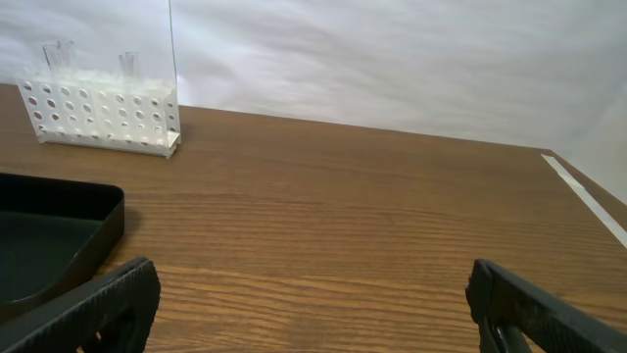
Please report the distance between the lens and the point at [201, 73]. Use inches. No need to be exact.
About 23 in
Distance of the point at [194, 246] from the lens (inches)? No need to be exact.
About 13 in
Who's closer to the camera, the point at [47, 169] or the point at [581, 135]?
The point at [47, 169]
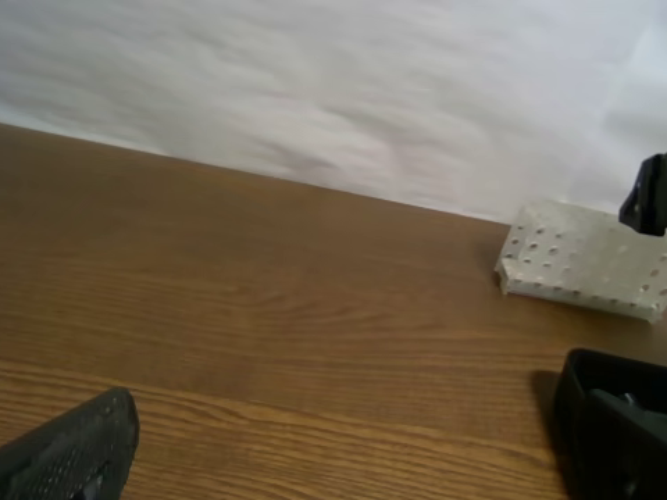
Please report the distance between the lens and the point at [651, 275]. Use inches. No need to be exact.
About 18 in
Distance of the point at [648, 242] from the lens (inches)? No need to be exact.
About 17 in
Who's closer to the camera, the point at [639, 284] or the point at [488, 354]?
The point at [488, 354]
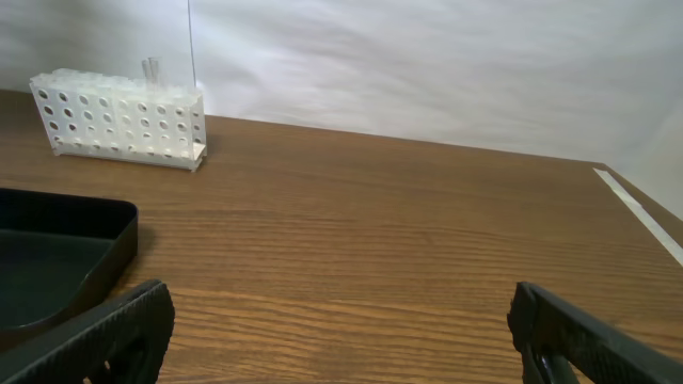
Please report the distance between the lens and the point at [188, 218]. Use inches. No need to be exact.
About 15 in
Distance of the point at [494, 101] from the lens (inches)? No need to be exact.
About 24 in
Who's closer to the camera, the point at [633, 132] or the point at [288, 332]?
The point at [288, 332]
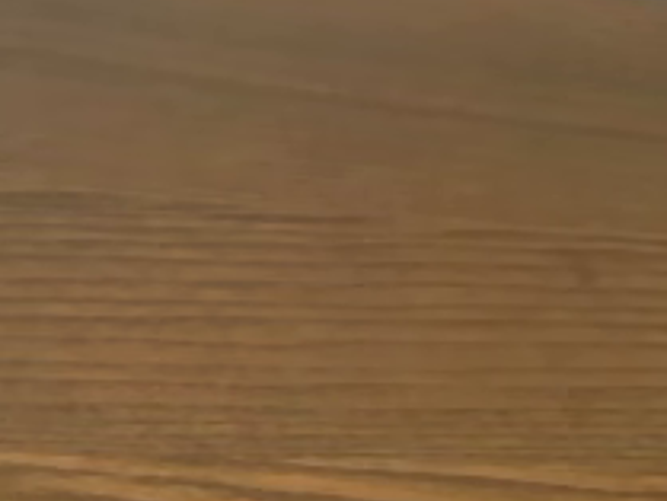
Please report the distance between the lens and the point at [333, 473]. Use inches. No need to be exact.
About 12 in
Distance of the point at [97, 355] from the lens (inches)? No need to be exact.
About 13 in
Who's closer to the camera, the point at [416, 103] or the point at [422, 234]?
The point at [422, 234]
